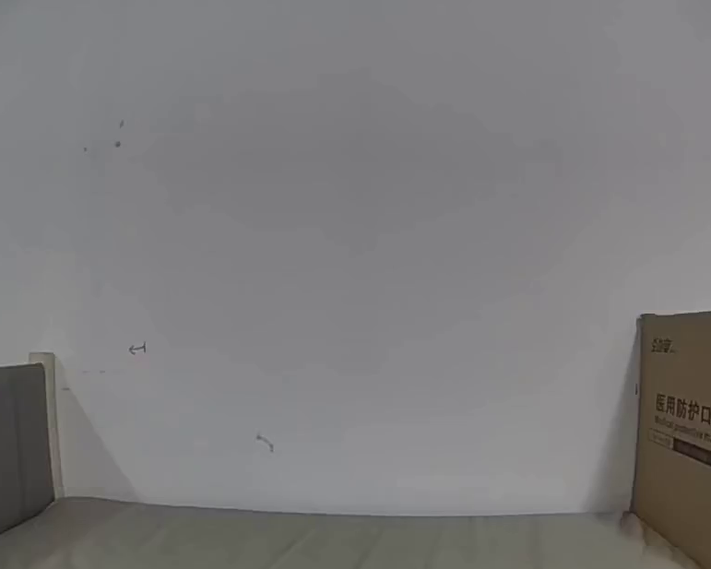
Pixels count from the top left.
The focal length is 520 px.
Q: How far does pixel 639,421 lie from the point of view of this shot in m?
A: 1.15 meters
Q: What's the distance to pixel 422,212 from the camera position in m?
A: 1.25 meters
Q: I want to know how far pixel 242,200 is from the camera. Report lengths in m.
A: 1.28 meters
